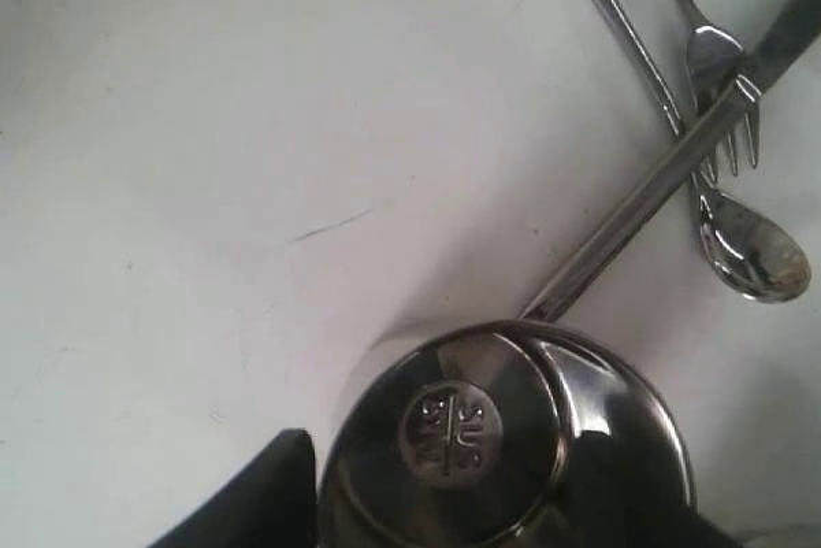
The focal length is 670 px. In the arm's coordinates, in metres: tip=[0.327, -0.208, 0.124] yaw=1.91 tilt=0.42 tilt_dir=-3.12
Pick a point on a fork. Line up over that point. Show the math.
Fork: pixel (716, 54)
Going straight down, the gripper lands at: (397, 408)
Error right in the picture ≈ 0.108 m
Error up in the picture ≈ 0.121 m
Picture right, in the arm's axes = (cos(yaw), sin(yaw)) = (cos(1.91), sin(1.91)) = (-0.333, 0.943)
Picture up, in the arm's axes = (-sin(yaw), cos(yaw)) = (-0.943, -0.333)
Move = error right · picture right + error up · picture up = 0.108 · (-0.333, 0.943) + 0.121 · (-0.943, -0.333) = (-0.150, 0.062) m
New position = tip + move = (0.327, -0.208) + (-0.150, 0.062) = (0.177, -0.146) m
Length of the move = √((-0.150)² + 0.062²) = 0.162 m
Lined up before the move (within 0.02 m)? 0.162 ≥ 0.02, so no
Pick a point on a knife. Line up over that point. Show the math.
Knife: pixel (606, 247)
Going straight down, the gripper lands at: (397, 408)
Error right in the picture ≈ 0.070 m
Error up in the picture ≈ 0.054 m
Picture right, in the arm's axes = (cos(yaw), sin(yaw)) = (cos(1.91), sin(1.91)) = (-0.333, 0.943)
Picture up, in the arm's axes = (-sin(yaw), cos(yaw)) = (-0.943, -0.333)
Move = error right · picture right + error up · picture up = 0.070 · (-0.333, 0.943) + 0.054 · (-0.943, -0.333) = (-0.074, 0.048) m
New position = tip + move = (0.327, -0.208) + (-0.074, 0.048) = (0.253, -0.160) m
Length of the move = √((-0.074)² + 0.048²) = 0.088 m
Lined up before the move (within 0.02 m)? 0.088 ≥ 0.02, so no
